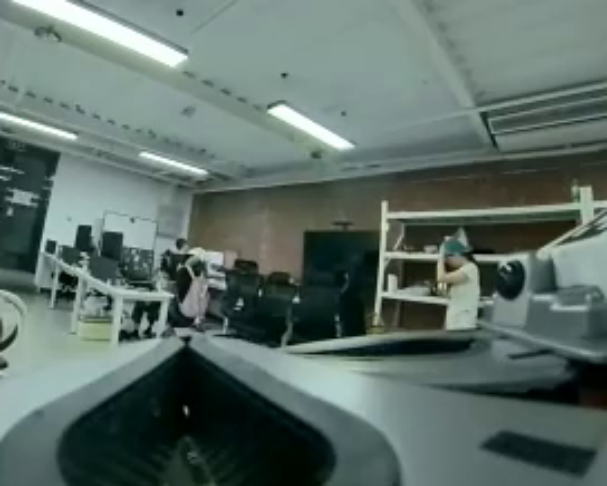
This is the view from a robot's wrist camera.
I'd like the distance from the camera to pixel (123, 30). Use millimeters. 1495 millimeters.
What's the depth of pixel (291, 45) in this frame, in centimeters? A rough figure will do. 238 centimeters.
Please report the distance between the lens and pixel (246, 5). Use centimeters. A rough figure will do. 190 centimeters.
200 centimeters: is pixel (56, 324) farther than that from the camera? Yes.
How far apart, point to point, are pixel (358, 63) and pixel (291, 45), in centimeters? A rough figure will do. 61 centimeters.
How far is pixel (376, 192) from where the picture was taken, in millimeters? 4633 millimeters.
